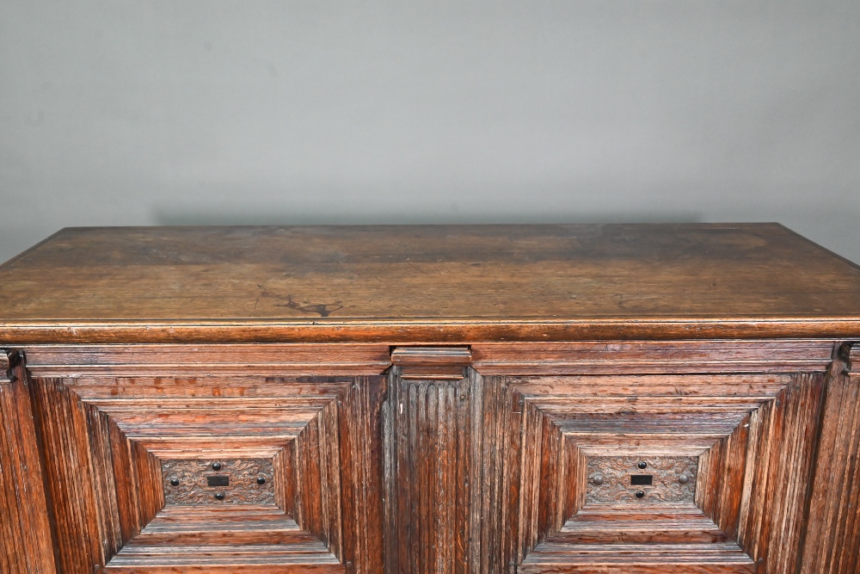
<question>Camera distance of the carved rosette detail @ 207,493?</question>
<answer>About 7.1 ft</answer>
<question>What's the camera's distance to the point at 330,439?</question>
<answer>About 7.0 ft</answer>
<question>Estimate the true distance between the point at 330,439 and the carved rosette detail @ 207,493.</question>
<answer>About 0.8 ft</answer>
